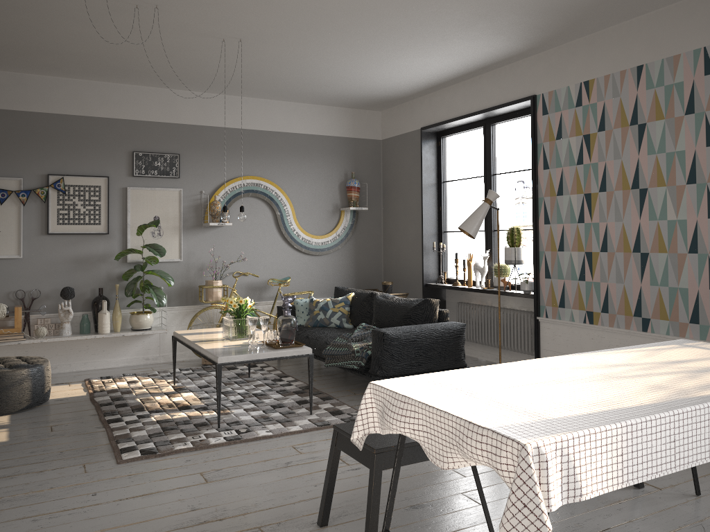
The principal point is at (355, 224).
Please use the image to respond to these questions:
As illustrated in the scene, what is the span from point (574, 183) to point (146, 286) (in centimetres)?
431

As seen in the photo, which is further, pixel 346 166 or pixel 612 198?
pixel 346 166

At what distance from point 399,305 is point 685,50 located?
3.05 meters

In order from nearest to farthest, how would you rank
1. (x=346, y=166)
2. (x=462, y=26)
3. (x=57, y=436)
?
(x=57, y=436) → (x=462, y=26) → (x=346, y=166)

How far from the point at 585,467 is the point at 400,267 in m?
5.99

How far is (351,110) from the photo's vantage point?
25.8 feet

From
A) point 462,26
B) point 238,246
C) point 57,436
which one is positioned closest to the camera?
point 57,436

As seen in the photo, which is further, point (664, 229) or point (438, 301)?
point (438, 301)

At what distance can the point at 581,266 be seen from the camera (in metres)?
5.16

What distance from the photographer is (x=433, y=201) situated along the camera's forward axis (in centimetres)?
724

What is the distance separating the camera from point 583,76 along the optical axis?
203 inches

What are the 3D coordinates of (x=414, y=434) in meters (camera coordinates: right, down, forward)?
(0.19, 0.68, 1.99)

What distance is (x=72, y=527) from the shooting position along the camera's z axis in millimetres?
2811

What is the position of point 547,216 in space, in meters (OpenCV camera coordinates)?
(1.73, -0.07, 5.50)

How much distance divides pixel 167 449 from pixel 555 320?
11.0ft

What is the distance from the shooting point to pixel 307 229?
752 cm

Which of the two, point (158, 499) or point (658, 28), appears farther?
point (658, 28)

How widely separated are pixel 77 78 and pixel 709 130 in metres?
5.76

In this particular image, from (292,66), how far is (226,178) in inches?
68.7

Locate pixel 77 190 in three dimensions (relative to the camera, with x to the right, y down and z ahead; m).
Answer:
(-2.85, -0.35, 6.29)

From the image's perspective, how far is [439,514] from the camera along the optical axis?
2915 millimetres

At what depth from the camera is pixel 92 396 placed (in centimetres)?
516

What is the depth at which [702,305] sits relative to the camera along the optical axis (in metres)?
4.24
